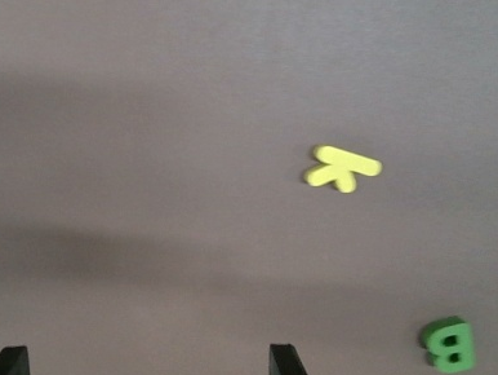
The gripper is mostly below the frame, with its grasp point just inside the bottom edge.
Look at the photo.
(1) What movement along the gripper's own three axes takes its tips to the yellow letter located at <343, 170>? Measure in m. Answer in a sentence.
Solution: That's 0.095 m to the right, 0.053 m up and 0.099 m forward.
